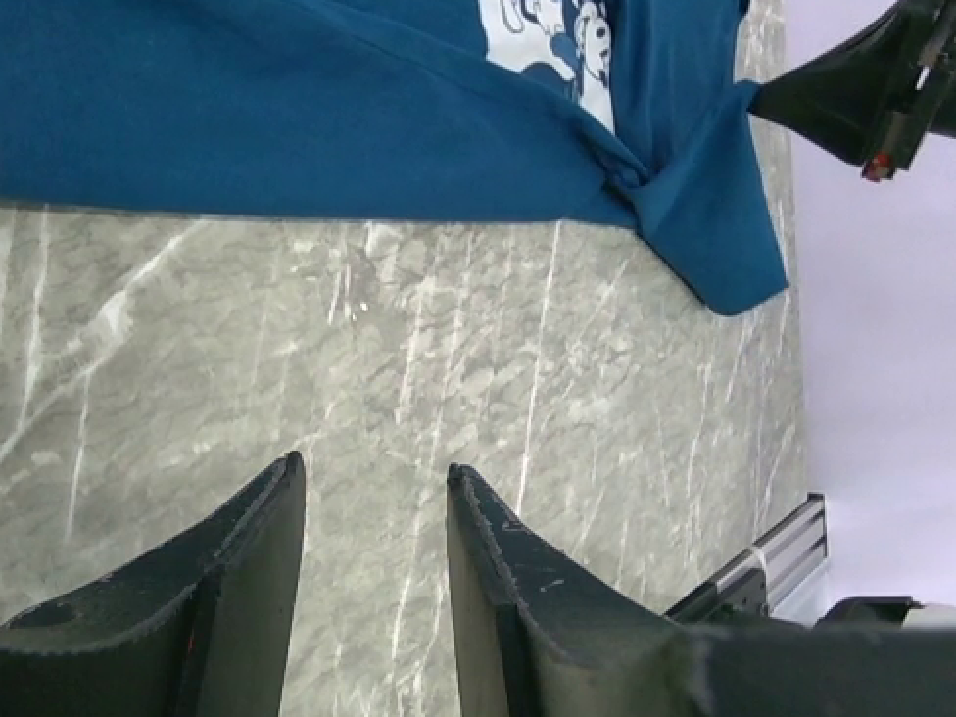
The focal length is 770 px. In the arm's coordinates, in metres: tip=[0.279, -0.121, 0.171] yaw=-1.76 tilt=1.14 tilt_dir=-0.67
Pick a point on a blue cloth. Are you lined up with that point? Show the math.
Blue cloth: at (475, 67)
Where the gripper would land if it went straight down: (61, 452)
Error right in the picture ≈ 0.193 m
Error up in the picture ≈ 0.195 m
Picture right, in the arm's axes = (cos(yaw), sin(yaw)) = (cos(-1.76), sin(-1.76)) = (-0.188, -0.982)
Picture up, in the arm's axes = (-sin(yaw), cos(yaw)) = (0.982, -0.188)
Move = error right × picture right + error up × picture up = 0.193 × (-0.188, -0.982) + 0.195 × (0.982, -0.188) = (0.155, -0.226) m
Target = tip + move = (0.279, -0.121) + (0.155, -0.226) = (0.434, -0.347) m
Distance to move = √(0.155² + (-0.226)²) = 0.274 m
Lined up (within 0.02 m)? 0.274 ≥ 0.02, so no
